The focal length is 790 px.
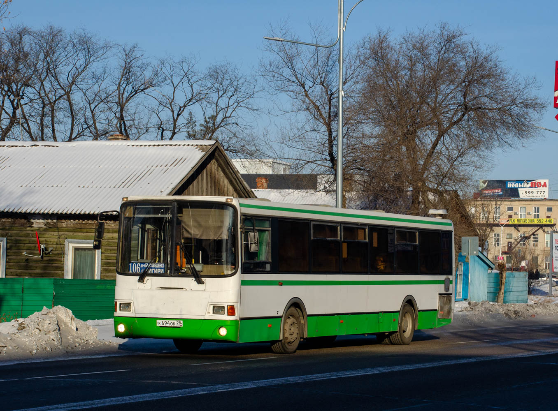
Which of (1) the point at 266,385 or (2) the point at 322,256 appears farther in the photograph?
(2) the point at 322,256

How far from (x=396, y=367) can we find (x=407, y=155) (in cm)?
2336

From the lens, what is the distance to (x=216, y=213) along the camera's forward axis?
13.2 metres

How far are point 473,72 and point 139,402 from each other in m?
33.0

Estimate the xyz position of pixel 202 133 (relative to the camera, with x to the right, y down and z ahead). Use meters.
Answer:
(-5.28, -4.97, 54.44)

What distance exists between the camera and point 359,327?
16297 mm

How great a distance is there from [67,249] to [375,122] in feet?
51.8

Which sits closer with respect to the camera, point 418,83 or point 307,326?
point 307,326

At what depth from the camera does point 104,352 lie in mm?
14570

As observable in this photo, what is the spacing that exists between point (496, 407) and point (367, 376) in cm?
269

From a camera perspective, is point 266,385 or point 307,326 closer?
point 266,385

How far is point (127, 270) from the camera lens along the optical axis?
1361 cm

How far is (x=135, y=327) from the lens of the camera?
13.4 m

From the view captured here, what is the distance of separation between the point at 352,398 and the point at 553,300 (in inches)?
1350

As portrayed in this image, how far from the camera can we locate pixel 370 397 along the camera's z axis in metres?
9.29

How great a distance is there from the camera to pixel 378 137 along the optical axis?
3438cm

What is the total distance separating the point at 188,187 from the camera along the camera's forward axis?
1060 inches

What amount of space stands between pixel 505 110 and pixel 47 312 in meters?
28.5

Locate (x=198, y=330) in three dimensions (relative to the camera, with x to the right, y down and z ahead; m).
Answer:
(-1.31, 2.05, 12.96)

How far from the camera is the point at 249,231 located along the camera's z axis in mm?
13469

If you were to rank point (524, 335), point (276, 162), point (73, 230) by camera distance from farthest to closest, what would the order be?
point (276, 162), point (73, 230), point (524, 335)

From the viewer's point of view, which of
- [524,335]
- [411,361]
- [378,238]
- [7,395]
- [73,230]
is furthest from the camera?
[73,230]

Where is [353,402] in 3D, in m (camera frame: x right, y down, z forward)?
(0.83, 2.22, 8.89)
